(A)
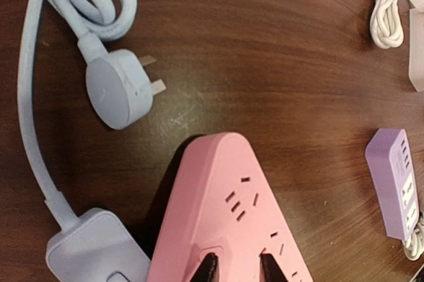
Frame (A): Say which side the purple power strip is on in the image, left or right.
right

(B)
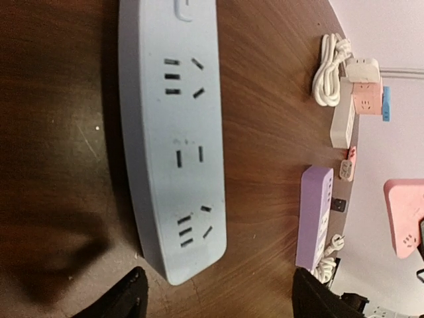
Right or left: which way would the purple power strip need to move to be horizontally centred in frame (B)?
left

